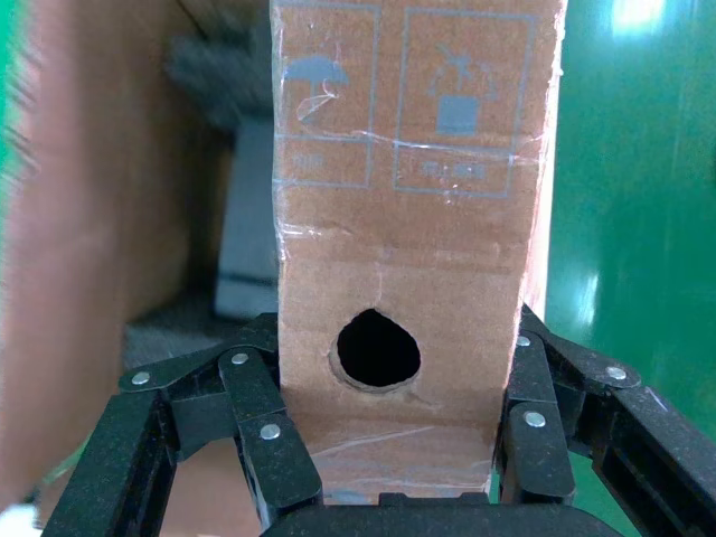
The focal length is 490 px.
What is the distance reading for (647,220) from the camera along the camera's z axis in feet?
1.68

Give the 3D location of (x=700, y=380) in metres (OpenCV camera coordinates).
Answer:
(0.395, 0.130, 0.542)

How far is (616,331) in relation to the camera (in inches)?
20.86

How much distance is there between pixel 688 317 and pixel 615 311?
0.09 metres

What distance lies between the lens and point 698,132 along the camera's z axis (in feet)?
1.63

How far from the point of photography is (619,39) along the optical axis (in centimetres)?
48.0

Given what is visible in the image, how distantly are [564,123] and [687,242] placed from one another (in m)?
0.19

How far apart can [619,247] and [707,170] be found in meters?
0.12

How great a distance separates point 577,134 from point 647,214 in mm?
116

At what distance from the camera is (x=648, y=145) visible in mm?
498

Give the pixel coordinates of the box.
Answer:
(413, 213)

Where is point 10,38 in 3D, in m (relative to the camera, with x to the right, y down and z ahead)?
(-0.306, -0.203, 0.441)

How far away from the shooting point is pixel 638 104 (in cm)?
49.1

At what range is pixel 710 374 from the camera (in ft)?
1.77

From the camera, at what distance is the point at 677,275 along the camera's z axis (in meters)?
0.52
